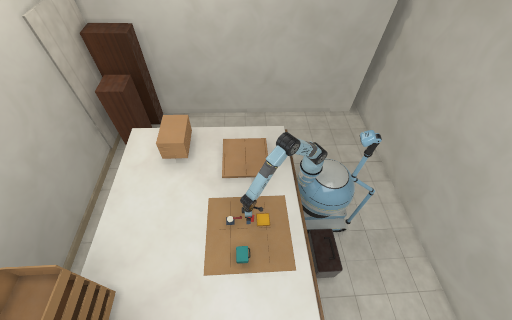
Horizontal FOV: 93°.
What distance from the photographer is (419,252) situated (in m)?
2.442

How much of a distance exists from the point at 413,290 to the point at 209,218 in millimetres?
1994

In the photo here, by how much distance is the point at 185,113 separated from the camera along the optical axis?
3.572m

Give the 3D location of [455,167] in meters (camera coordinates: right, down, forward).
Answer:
(1.708, 0.064, 2.078)

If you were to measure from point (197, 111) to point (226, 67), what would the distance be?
0.846m

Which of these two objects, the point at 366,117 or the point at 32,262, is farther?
the point at 366,117

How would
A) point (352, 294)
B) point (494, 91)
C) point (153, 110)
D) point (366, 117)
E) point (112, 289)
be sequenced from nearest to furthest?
1. point (112, 289)
2. point (494, 91)
3. point (352, 294)
4. point (153, 110)
5. point (366, 117)

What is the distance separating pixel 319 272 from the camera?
2068 millimetres

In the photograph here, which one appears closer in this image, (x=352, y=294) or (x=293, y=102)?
(x=352, y=294)

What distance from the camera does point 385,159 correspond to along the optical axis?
10.080ft

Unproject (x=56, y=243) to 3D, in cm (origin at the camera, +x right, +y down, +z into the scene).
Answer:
(-172.5, 72.2, 209.9)

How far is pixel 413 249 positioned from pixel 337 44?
2405mm

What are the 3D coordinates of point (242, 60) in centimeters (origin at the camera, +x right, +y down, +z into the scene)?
(-16.6, -122.0, 297.7)

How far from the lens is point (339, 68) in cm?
314.6

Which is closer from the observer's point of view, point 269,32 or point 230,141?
point 230,141

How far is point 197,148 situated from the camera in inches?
86.35

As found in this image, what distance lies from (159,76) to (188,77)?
1.180ft

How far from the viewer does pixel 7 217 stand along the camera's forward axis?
166.4 cm

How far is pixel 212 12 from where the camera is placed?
99.79 inches

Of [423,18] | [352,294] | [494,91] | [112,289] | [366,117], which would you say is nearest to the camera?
[112,289]

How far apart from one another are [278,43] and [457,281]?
291.8cm

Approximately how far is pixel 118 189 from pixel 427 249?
9.541ft

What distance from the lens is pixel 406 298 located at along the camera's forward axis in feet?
7.163
